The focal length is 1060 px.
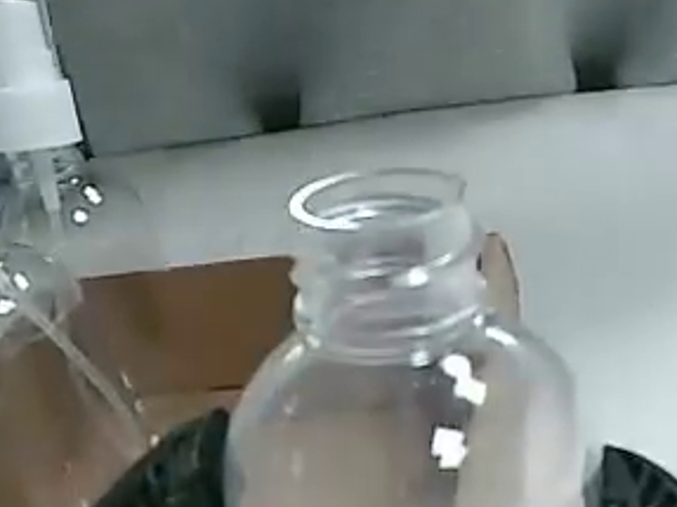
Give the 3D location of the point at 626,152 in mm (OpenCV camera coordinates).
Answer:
(125, -44, 456)

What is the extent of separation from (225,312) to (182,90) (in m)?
0.20

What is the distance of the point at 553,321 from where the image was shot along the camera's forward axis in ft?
1.20

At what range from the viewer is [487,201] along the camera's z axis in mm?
448

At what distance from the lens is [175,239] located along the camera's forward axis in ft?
1.60

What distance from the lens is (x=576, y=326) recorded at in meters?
0.36

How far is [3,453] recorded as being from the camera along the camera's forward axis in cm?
25.5

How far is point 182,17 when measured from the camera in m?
0.49

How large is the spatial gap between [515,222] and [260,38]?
5.95 inches

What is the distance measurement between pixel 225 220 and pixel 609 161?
0.570 ft

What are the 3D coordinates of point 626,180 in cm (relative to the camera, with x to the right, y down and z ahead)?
(12.0, -3.1, 43.5)

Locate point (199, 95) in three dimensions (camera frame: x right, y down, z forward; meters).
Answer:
(-0.067, -0.076, 0.530)

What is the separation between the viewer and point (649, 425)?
12.13 inches

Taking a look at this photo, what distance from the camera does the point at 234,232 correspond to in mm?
477

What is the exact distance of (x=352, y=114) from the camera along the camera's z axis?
54.1 centimetres
